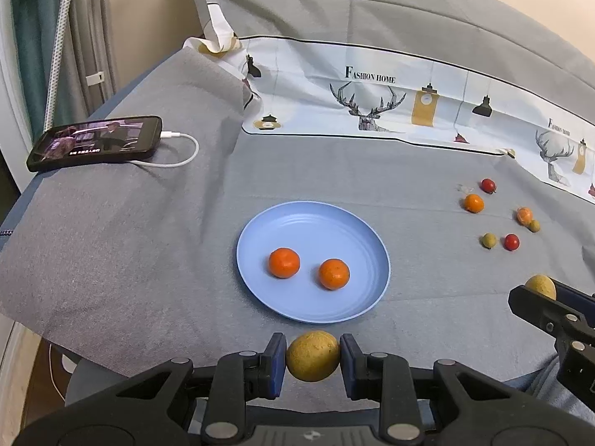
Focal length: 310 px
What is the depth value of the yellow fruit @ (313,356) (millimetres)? Around 128 mm.
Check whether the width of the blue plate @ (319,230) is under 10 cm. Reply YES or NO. NO.
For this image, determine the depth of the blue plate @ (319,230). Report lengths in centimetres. Around 44.1 cm.
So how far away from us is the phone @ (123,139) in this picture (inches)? Around 10.4 in.
